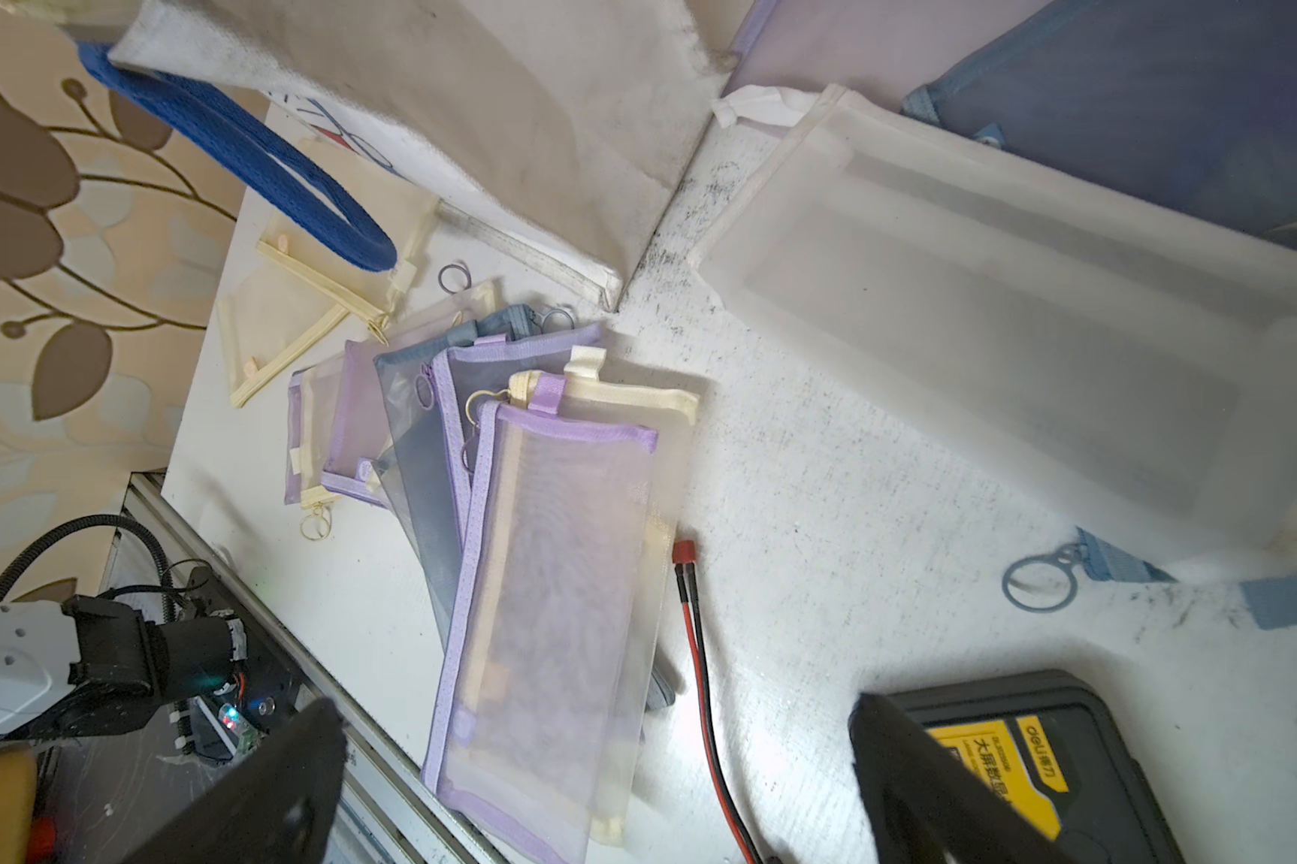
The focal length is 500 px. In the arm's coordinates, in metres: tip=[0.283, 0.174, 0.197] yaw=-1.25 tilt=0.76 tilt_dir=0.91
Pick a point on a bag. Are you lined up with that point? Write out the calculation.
Bag: at (523, 730)
Where the gripper would land, going straight down: (762, 600)
Error right in the image: about -0.146 m
Error up in the image: about -0.083 m
Image right, in the arm's axes = (cos(yaw), sin(yaw)) = (cos(-1.25), sin(-1.25)) = (0.315, -0.949)
Image up, in the arm's axes = (-sin(yaw), cos(yaw)) = (0.949, 0.315)
Move = error right * image right + error up * image up = -0.146 * (0.315, -0.949) + (-0.083) * (0.949, 0.315) = (-0.125, 0.112) m
Goal = tip + move = (0.283, 0.174) + (-0.125, 0.112) = (0.158, 0.286) m
Length of the move = sqrt((-0.125)^2 + 0.112^2) = 0.168 m
Lined up (within 0.02 m)? 0.168 >= 0.02, so no
